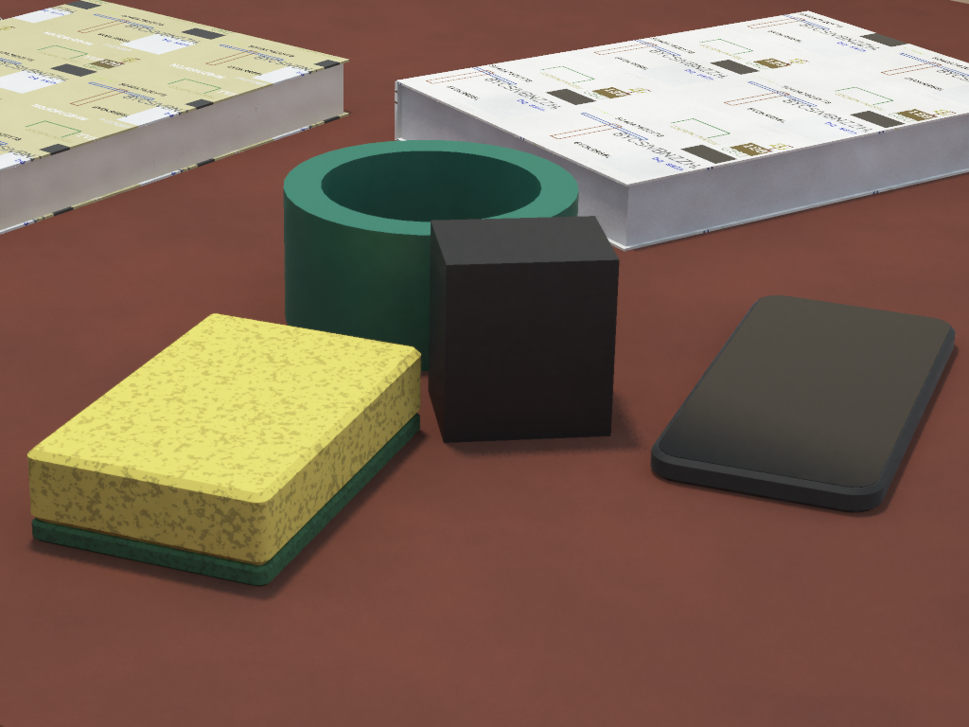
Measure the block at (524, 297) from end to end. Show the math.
Actual span ≈ 7.0 cm
Edges: (524, 218), (524, 439)
Span in the image = 439 − 218 = 221 px
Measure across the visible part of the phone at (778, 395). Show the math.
Actual span ≈ 7.1 cm
Edges: (699, 381), (919, 420)
Span in the image = √((919 − 699)² + (420 − 381)²) = 223 px
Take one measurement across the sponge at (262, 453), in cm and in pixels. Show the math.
Actual span ≈ 9.2 cm
Edges: (68, 421), (375, 473)
Span in the image = √((375 − 68)² + (473 − 421)²) = 311 px
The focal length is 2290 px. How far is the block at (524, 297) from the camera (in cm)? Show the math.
Depth = focal length × actual span / span in the image = 2290 × 7.0 / 221 = 72.5 cm
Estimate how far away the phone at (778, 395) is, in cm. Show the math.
Depth = focal length × actual span / span in the image = 2290 × 7.1 / 223 = 72.9 cm
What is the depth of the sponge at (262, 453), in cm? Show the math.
Depth = focal length × actual span / span in the image = 2290 × 9.2 / 311 = 67.7 cm
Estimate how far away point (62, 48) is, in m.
1.02
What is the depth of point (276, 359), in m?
0.70
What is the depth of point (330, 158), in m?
0.81
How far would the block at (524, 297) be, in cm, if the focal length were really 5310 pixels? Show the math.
Depth = focal length × actual span / span in the image = 5310 × 7.0 / 221 = 168.2 cm
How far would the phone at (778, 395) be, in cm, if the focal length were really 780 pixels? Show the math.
Depth = focal length × actual span / span in the image = 780 × 7.1 / 223 = 24.8 cm
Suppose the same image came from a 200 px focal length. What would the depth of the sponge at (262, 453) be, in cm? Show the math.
Depth = focal length × actual span / span in the image = 200 × 9.2 / 311 = 5.9 cm
